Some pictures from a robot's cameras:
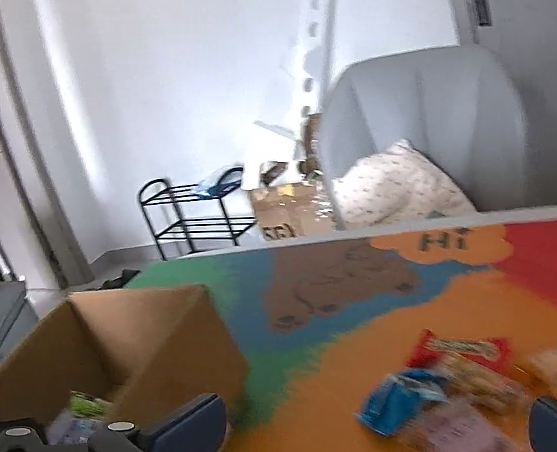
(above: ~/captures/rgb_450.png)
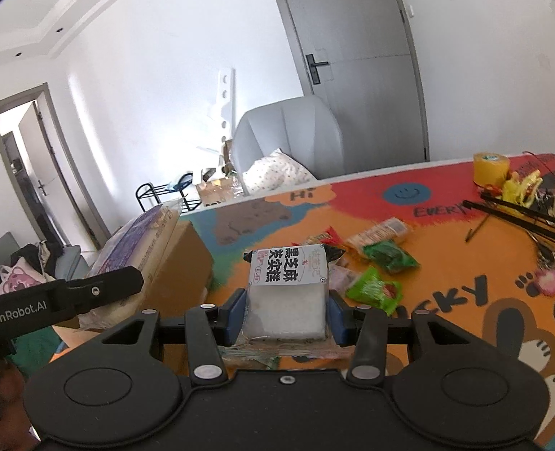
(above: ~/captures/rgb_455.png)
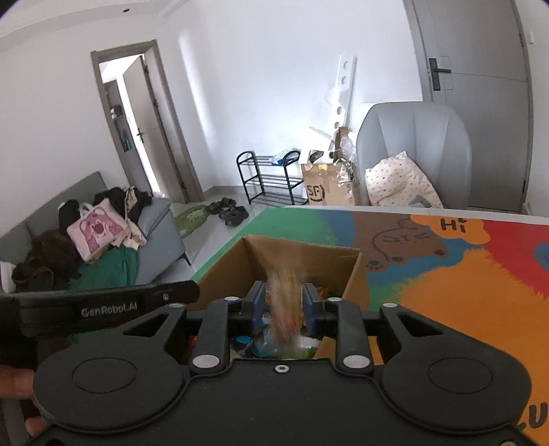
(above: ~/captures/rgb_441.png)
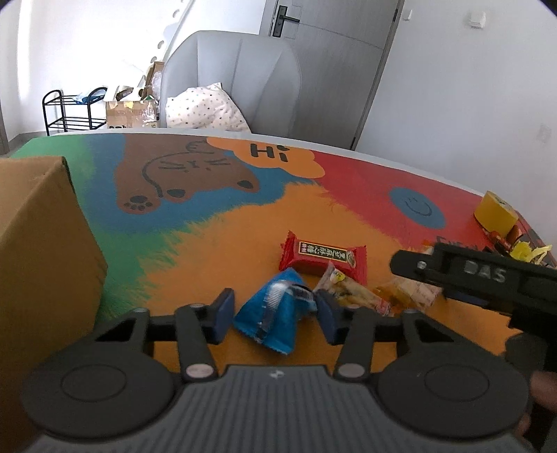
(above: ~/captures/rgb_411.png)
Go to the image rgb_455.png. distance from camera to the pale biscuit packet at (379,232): 35 cm
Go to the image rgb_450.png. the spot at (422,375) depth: 29 cm
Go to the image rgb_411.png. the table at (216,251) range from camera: 20 cm
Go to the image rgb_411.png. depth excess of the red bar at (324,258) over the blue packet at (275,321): 6 cm
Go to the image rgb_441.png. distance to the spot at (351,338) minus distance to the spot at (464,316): -18 cm
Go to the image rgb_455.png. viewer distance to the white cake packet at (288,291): 13 cm
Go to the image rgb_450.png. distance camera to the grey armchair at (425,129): 106 cm
